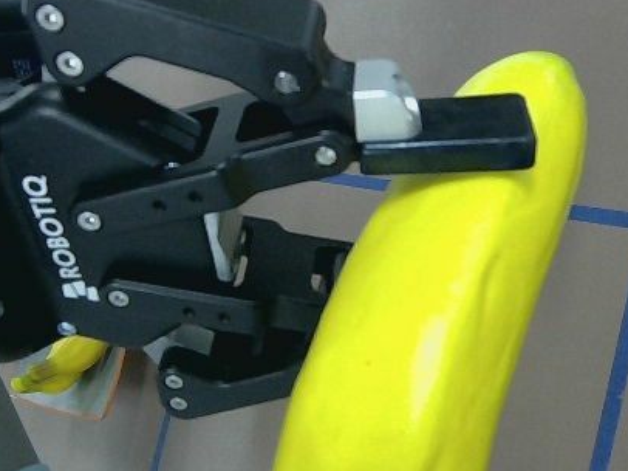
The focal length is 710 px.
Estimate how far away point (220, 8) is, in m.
0.125
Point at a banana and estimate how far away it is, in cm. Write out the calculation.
Location: (410, 361)
Edge pixels: (335, 290), (520, 346)
Size in the image = sqrt((520 - 335)^2 + (346 - 290)^2) = 193 px
Real size ≈ 3.8 cm
Depth = focal length * real size / size in the image = 710 * 3.8 / 193 = 14.0 cm
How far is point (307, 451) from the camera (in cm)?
13.3
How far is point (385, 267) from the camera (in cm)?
14.6
